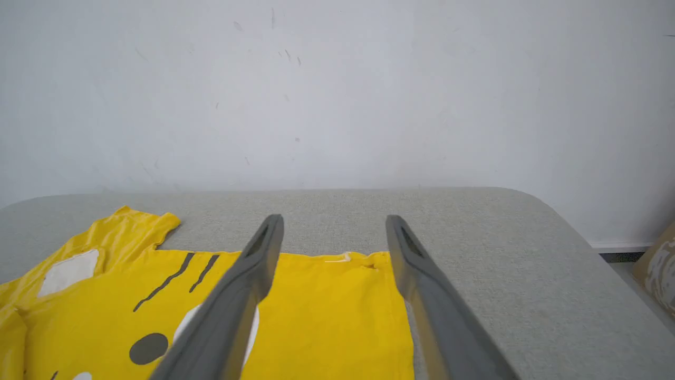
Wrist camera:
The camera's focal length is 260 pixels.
Prompt: Say the depth of the spot at 264,164. A rough figure will do. Don't use digits.
Response: Sixty centimetres

Prompt: i need the depth for the spot at 188,212
A rough figure will do. Don't use digits.
Response: Forty-three centimetres

Prompt: How far does the spot at 466,339 sit from the spot at 504,219? A rough figure will do. Don't use digits.
Response: Thirty-nine centimetres

Prompt: Which of the spot at 219,238 and the spot at 466,339 is at the greater distance from the camera?
Response: The spot at 219,238

